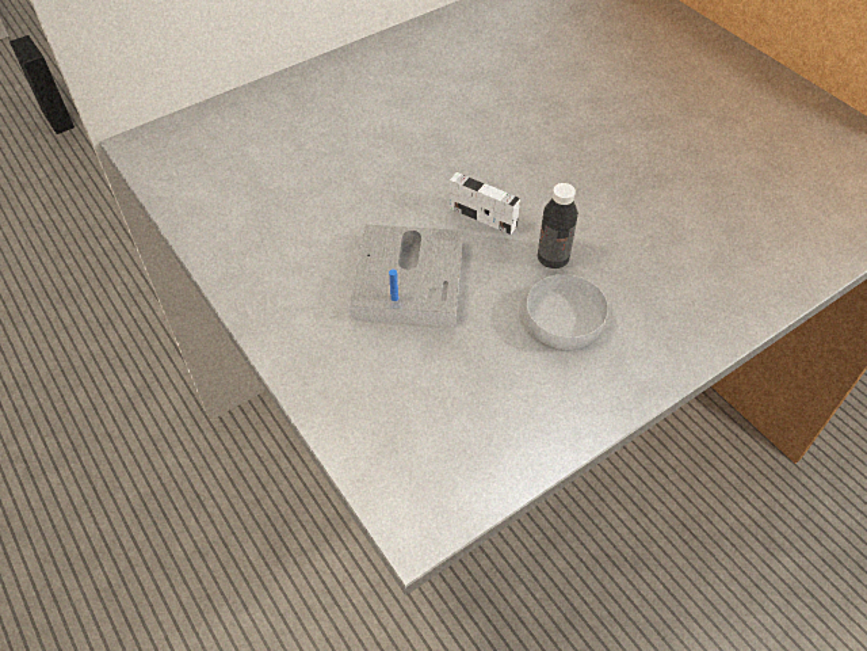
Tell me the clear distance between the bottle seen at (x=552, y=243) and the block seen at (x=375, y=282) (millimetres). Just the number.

115

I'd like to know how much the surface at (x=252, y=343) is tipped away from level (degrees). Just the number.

0

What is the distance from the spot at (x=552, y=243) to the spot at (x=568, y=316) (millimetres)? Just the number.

111

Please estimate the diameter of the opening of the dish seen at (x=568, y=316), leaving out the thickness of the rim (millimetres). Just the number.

112

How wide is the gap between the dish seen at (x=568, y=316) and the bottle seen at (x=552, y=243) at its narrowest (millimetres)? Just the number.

41

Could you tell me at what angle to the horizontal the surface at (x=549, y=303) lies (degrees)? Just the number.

0

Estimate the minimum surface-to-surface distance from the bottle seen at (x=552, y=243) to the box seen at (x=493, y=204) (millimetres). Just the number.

53

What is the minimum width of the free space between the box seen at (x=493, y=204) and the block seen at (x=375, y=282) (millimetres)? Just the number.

57

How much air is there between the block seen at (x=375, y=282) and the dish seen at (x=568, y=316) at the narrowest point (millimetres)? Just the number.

99

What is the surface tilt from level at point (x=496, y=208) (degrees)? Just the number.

89

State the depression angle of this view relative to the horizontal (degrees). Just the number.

52

